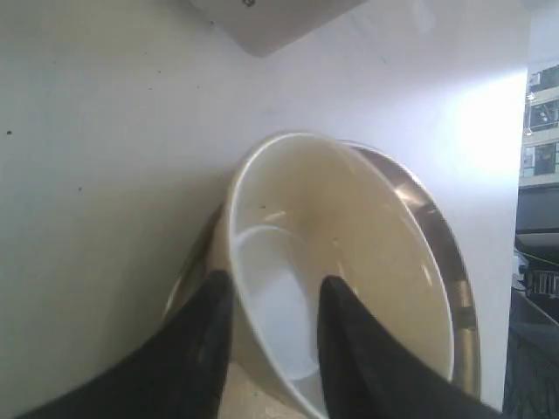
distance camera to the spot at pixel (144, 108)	18.3 cm
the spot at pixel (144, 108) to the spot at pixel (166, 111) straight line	1.0 cm
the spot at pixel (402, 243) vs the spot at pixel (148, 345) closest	The spot at pixel (148, 345)
